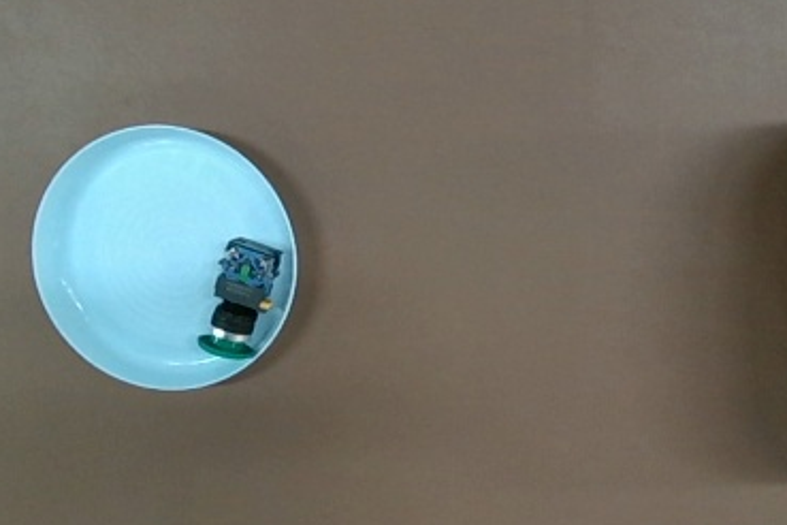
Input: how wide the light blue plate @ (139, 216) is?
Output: approximately 18.5 centimetres
